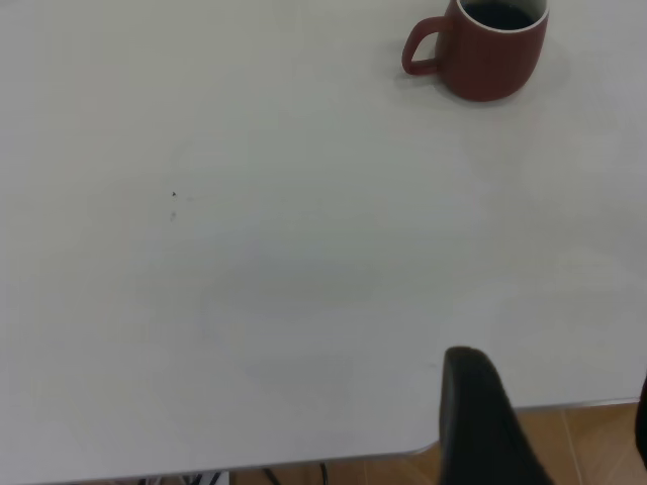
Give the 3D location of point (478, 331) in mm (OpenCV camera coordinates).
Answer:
(116, 65, 488)

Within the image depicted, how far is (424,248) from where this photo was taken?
1.702 feet

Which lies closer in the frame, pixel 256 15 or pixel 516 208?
pixel 516 208

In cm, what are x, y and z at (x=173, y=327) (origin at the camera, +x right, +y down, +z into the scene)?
(-12.4, 6.2, 49.2)

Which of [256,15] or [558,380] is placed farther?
[256,15]

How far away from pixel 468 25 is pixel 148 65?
30.4 centimetres

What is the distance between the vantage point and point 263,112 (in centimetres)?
57.9

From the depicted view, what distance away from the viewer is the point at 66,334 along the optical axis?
490 mm

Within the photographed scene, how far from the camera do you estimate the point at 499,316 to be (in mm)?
493

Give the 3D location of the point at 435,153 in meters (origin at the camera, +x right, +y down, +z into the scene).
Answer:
(0.094, -0.088, 0.559)

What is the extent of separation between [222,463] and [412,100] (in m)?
0.359

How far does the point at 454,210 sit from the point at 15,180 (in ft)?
1.263

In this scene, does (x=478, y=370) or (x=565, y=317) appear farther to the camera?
(x=565, y=317)

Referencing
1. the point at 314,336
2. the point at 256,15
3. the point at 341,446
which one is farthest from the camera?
the point at 256,15

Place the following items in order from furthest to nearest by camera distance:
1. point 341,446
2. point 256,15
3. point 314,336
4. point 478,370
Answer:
1. point 256,15
2. point 314,336
3. point 341,446
4. point 478,370

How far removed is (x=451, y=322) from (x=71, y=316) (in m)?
0.302

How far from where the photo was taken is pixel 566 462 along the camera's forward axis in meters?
1.312

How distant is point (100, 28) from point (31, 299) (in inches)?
11.36

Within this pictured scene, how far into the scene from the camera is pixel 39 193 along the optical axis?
1.788ft

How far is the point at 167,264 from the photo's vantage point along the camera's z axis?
515 mm

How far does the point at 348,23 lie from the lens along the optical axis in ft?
2.049

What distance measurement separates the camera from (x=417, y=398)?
0.466 metres

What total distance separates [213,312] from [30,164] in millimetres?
223
